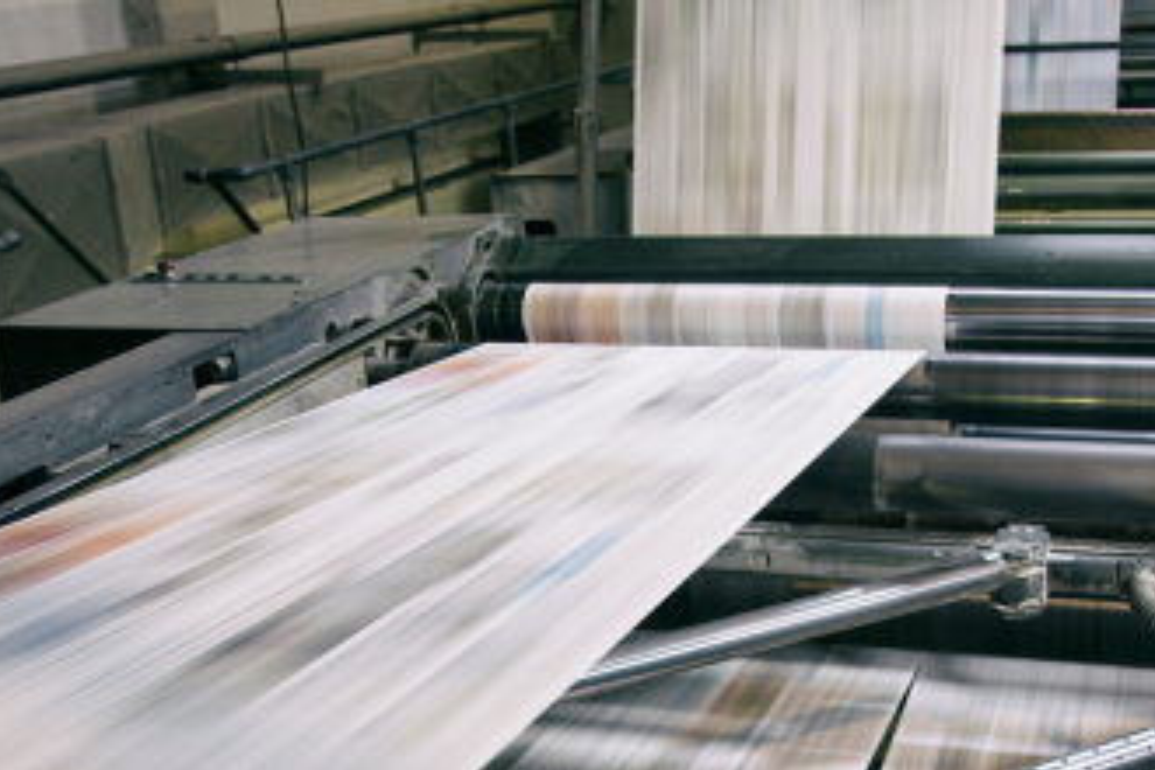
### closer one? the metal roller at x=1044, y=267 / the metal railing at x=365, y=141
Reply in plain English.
When the metal roller at x=1044, y=267 and the metal railing at x=365, y=141 are compared by distance to the camera, the closer is the metal roller.

